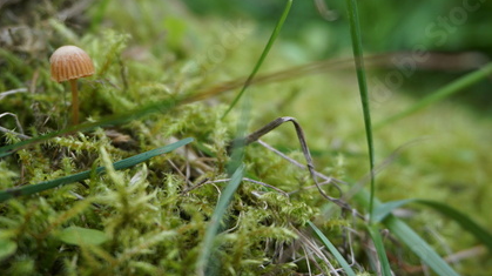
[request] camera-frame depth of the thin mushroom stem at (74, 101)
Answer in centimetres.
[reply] It's about 17.3 centimetres away.
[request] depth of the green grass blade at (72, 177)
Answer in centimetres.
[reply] It's about 15.1 centimetres away.
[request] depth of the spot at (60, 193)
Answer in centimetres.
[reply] It's about 15.3 centimetres away.
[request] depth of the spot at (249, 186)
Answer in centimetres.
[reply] It's about 17.0 centimetres away.
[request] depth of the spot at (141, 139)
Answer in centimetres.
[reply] It's about 18.0 centimetres away.
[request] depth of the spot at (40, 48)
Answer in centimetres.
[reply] It's about 21.5 centimetres away.
